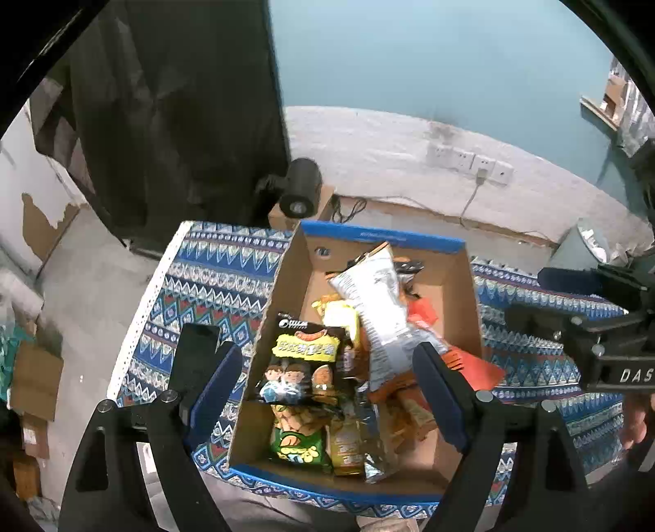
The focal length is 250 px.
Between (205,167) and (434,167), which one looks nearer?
(205,167)

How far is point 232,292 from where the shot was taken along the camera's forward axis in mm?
394

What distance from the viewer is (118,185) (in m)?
0.403

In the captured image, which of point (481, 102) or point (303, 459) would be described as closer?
point (303, 459)

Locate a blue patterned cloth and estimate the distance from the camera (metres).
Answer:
(212, 278), 0.404 metres

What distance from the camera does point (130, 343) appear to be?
0.331 meters

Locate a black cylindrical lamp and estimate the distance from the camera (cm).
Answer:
[300,188], 77.3 cm

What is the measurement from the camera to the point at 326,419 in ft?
0.731

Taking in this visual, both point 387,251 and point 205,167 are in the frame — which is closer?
point 387,251

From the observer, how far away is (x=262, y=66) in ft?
1.629

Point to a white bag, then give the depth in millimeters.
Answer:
(376,307), 208 millimeters

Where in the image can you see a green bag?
(300, 438)

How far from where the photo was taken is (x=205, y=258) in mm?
417

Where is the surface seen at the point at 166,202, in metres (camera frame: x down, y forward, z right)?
(-0.168, 0.472, -0.365)

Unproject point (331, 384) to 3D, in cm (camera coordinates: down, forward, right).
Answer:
(9.1, 19.9, 0.5)

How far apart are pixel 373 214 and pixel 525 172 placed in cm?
64.8

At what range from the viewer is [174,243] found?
442 millimetres

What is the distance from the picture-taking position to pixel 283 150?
2.633ft

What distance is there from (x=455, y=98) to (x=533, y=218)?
619mm

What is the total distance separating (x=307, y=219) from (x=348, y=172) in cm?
26.4

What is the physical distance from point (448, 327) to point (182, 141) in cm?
56.0
